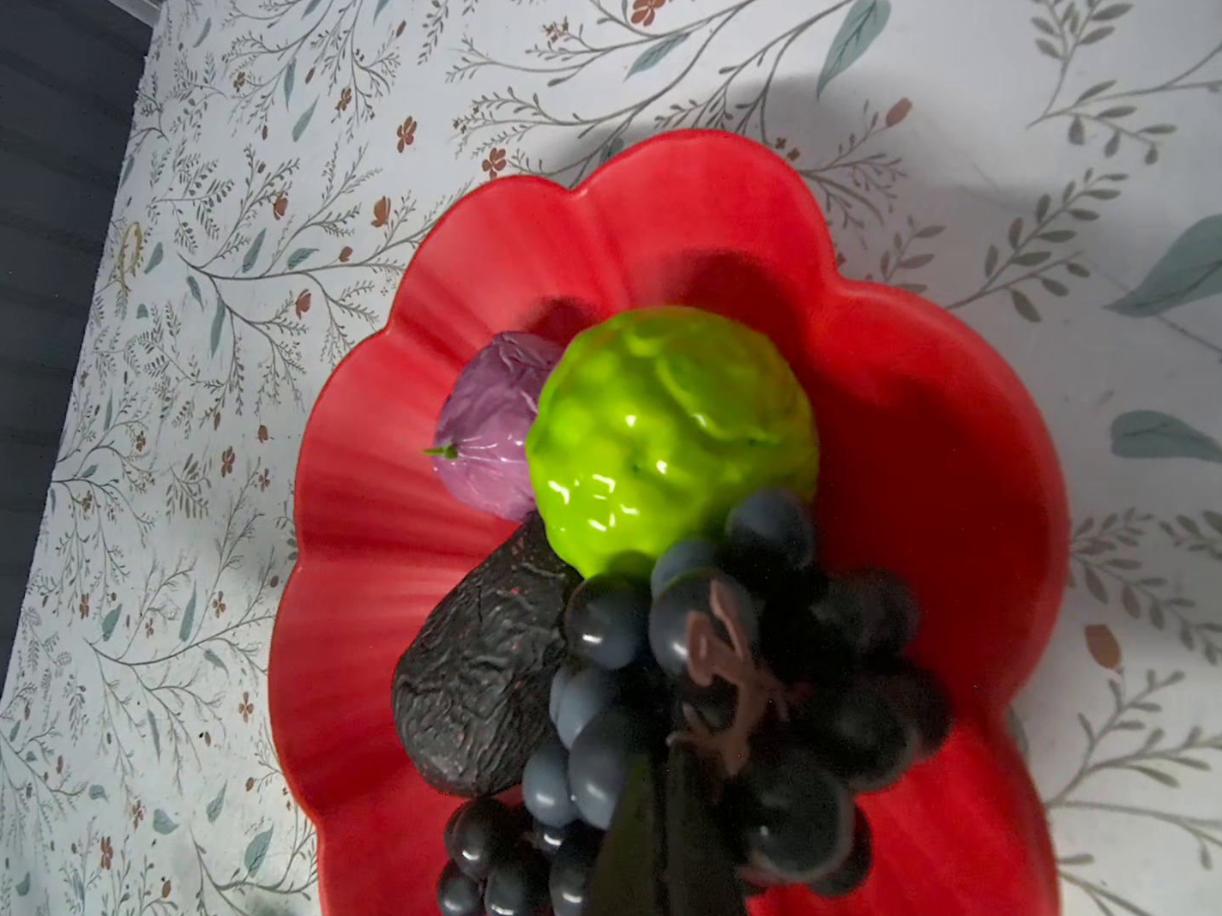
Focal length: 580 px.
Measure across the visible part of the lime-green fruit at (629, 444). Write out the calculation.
True span ≈ 6.6 cm
Endpoints: (533, 488), (791, 372)
Apparent span = sqrt((791 - 533)^2 + (488 - 372)^2) = 283 px
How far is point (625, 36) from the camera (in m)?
0.234
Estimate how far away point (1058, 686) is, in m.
0.141
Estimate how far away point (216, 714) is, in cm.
32.3
